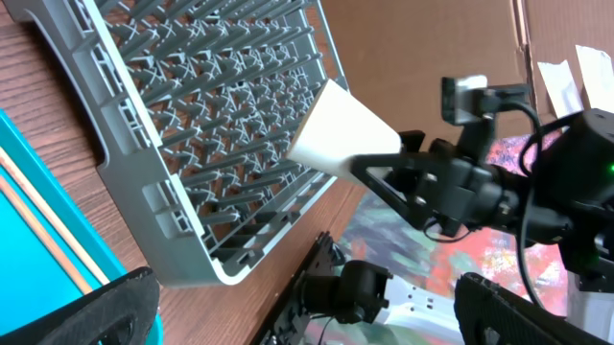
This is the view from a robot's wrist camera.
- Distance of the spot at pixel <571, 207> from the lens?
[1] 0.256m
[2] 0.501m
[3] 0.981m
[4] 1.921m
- 1
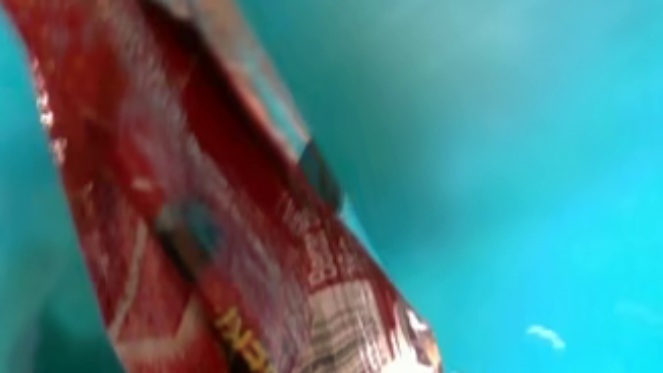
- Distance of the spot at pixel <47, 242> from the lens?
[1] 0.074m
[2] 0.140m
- 2
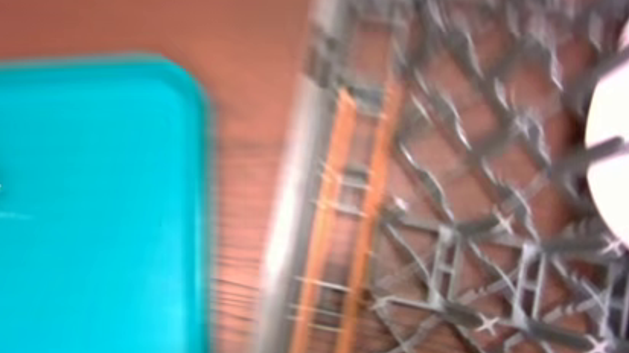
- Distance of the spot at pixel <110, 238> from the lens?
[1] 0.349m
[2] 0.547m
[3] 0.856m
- 1
